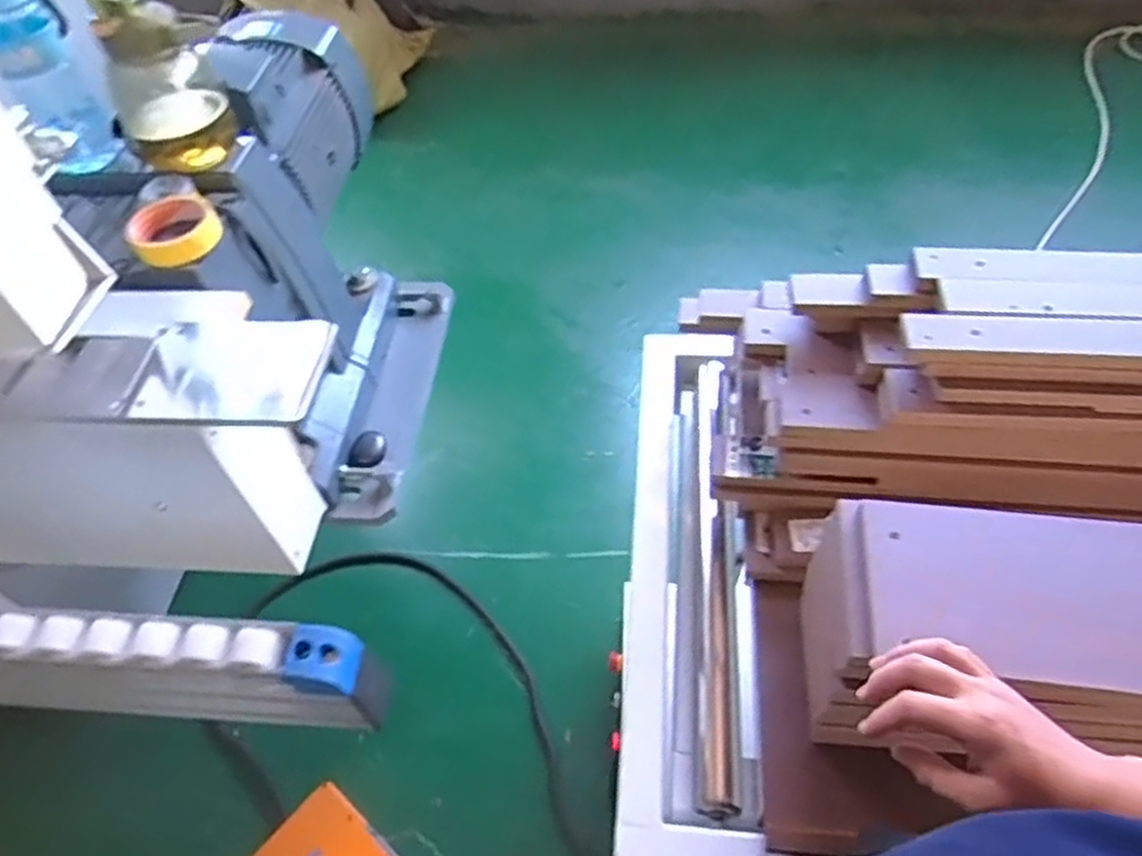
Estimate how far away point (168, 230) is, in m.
0.851
